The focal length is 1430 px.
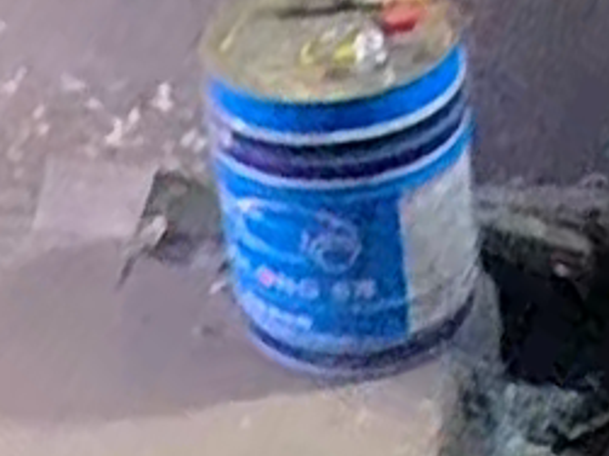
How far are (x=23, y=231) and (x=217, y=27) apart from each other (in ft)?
1.619

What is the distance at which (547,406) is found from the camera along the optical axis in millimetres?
1925

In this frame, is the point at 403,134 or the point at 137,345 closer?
the point at 403,134

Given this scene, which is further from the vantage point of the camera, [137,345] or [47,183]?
[47,183]

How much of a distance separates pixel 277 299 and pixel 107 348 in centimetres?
29.6

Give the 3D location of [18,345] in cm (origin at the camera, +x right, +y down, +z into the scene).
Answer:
(-35.9, 14.7, 181.5)

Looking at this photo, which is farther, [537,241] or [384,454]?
[537,241]

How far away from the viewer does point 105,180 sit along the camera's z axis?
77.43 inches

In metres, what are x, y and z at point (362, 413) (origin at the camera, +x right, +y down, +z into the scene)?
(0.064, 0.202, 1.564)

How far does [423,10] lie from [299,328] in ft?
1.239

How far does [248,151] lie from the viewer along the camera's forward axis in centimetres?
144.9

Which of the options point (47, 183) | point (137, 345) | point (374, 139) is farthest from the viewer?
point (47, 183)

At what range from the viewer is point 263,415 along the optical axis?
162.3 centimetres

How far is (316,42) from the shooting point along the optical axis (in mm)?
1476

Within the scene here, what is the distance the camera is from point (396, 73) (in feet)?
4.650

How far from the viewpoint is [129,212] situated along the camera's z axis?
1966 mm

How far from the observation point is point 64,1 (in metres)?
1.865

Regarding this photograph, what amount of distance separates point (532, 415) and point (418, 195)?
569mm

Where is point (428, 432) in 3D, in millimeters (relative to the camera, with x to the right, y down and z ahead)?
(133, 219, 1536)

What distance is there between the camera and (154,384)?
5.754 feet

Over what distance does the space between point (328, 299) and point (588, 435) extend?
527mm

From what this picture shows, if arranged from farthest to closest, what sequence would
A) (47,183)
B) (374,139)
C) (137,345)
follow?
(47,183), (137,345), (374,139)

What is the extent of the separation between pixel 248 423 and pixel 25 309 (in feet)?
1.171
